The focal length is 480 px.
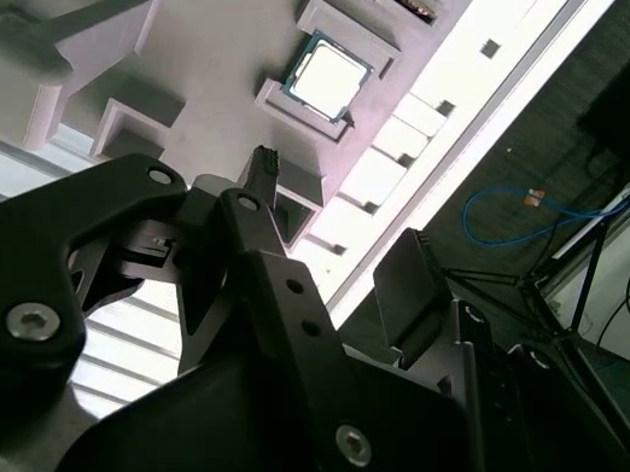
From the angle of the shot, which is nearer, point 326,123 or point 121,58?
point 121,58

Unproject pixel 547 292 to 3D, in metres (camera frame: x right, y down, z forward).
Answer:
(0.645, 0.158, 1.338)

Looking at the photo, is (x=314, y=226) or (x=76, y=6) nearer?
(x=76, y=6)

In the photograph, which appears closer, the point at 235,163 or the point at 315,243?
the point at 235,163

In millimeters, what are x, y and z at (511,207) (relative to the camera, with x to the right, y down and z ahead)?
(536, -79, 1319)

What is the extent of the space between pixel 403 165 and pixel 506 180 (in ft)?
3.49

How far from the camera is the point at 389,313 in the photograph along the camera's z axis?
0.14m

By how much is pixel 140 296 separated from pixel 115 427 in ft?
1.07

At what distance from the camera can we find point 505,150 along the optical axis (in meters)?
1.23

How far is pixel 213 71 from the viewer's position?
0.27 m

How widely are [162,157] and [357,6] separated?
14.6cm

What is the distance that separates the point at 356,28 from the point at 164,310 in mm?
252

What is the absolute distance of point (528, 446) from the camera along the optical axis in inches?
3.17

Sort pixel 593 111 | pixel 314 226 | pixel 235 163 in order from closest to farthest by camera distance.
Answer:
pixel 235 163 → pixel 314 226 → pixel 593 111

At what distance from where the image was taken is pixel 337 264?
35.6cm

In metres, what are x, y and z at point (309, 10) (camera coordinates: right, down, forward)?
(-0.003, -0.115, 0.244)

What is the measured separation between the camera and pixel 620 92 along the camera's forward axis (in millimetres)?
1129

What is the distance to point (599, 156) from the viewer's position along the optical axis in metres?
1.24

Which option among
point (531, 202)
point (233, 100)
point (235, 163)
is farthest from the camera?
point (531, 202)

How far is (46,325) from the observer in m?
0.06

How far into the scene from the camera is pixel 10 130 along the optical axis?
0.464 feet

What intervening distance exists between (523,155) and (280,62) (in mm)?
1121

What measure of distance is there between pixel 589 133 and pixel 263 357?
1338 mm
